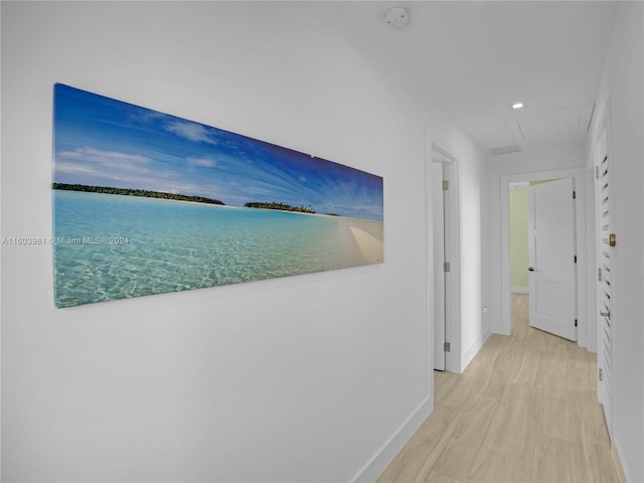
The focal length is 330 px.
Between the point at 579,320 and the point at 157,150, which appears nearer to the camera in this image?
the point at 157,150

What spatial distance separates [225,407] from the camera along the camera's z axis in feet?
3.73

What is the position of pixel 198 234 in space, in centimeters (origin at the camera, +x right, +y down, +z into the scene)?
(-38, -2, 102)

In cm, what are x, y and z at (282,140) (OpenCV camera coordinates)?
(-16, -41, 134)

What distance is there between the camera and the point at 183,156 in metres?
0.99

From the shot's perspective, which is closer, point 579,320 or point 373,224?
point 373,224

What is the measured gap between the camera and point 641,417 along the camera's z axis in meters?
1.37

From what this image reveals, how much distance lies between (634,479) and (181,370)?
2049 mm

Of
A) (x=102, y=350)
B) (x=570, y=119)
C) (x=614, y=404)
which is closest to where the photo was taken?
(x=102, y=350)

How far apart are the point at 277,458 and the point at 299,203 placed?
1.02 metres

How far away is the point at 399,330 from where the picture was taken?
86.5 inches

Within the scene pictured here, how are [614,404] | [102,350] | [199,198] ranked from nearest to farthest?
[102,350]
[199,198]
[614,404]

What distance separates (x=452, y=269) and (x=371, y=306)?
1.78 meters

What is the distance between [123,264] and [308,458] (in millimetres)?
1167

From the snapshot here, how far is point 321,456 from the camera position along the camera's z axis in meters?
1.52

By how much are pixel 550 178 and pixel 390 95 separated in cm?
337

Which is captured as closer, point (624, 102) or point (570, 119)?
point (624, 102)

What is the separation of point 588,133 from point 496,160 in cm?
109

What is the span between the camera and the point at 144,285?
90 cm

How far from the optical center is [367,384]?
6.08 ft

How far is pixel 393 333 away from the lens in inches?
83.5

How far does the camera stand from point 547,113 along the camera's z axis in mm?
3143

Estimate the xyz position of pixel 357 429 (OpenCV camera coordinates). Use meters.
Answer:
(0.19, 1.00, 1.77)
